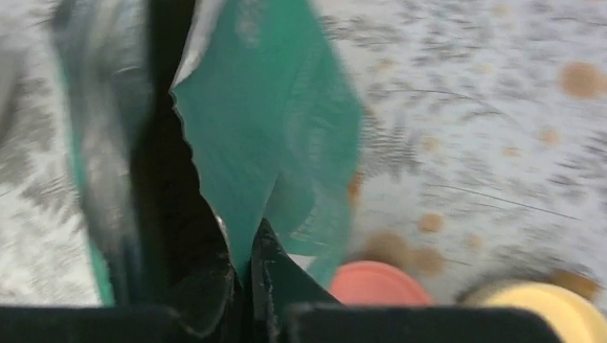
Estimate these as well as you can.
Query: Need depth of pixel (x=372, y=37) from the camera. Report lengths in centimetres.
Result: 49.9 centimetres
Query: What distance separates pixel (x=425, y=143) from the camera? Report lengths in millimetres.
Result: 484 millimetres
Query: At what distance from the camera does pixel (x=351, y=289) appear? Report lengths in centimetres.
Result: 44.2 centimetres
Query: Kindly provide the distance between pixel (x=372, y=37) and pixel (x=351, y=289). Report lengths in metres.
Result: 0.266 metres
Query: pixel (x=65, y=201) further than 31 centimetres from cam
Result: Yes
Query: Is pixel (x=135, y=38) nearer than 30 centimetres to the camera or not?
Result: Yes
